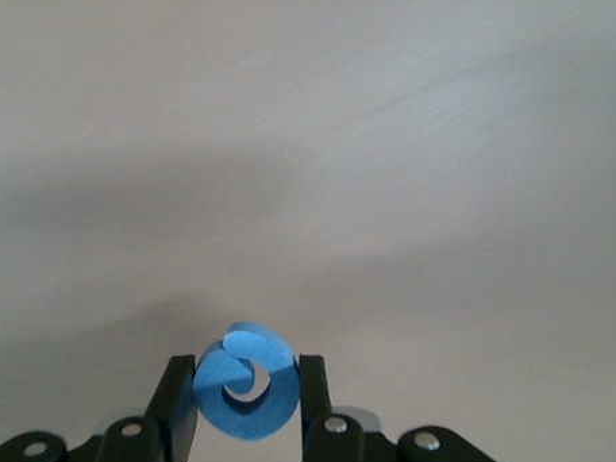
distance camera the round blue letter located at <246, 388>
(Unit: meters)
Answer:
Maybe 0.150m.
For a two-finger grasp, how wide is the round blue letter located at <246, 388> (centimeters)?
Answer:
3.1cm wide.
